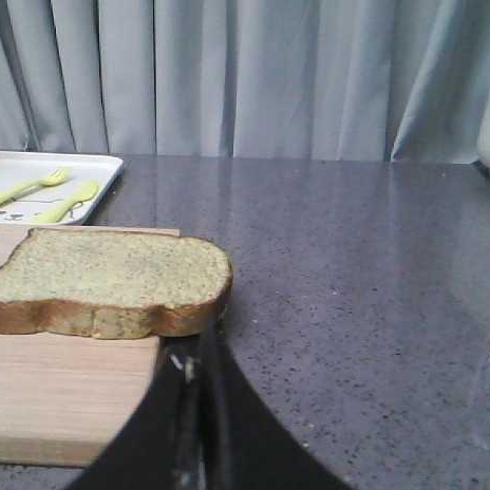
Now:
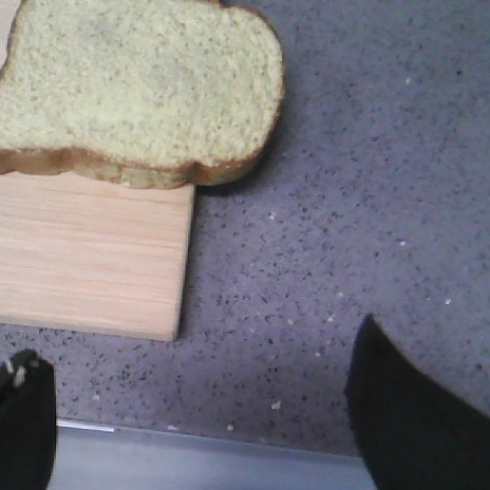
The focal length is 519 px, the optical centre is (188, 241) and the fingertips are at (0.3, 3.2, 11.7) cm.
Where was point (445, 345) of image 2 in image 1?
[431, 464]
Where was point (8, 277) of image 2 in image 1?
out of view
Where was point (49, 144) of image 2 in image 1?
[33, 298]
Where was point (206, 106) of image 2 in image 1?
[169, 279]
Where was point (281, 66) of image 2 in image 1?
[227, 261]
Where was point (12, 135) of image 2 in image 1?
[1, 295]
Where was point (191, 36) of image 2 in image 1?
[156, 249]
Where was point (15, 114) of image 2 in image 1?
[7, 285]
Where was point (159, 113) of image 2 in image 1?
[130, 282]
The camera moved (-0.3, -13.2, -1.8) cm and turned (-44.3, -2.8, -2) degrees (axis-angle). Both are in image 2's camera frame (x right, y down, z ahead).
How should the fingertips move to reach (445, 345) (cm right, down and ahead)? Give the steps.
Match in image 1: (431, 464)
Lens distortion: small
With the camera's turn undone = (431, 464) rotated by (44.3, 2.8, 2) degrees = (457, 51)
Disparity in y = 51 − 345 = -294 px
Pixels from centre = 51 − 241 = -190 px
Depth = (focal length × move down − pixels from centre × move ahead) / disparity = (519 × (-13.2) − (-190) × (-1.8)) / (-294) = (-6850.8 − 342) / (-294) = -7192.8 / (-294) = 24.5 cm
Right of the camera = (x − centre x) × depth / focal length = (445 − 188) × 24.5 / 519 = 12.1 cm
Down from the camera = (y − centre y) × depth / focal length = (345 − 241) × 24.5 / 519 = 4.9 cm
From the fingertips = (right, down, depth) − fingertips = (12.1, 4.9, 24.5) − (0.3, 3.2, 11.7) = (11.8, 1.7, 12.8) cm
Between the fingers? no
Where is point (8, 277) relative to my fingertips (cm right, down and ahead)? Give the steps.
Match in image 1: out of view, so can't triangulate
Estimated depth ≈ 23.5 cm
Right of the camera = (x − centre x) × depth / focal length = (8 − 188) × 23.5 / 519 = -8.2 cm
Down from the camera = (y − centre y) × depth / focal length = (277 − 241) × 23.5 / 519 = 1.6 cm
From the fingertips = (right, down, depth) − fingertips = (-8.2, 1.6, 23.5) − (0.3, 3.2, 11.7) = (-8.5, -1.6, 11.8) cm
Between the fingers? no
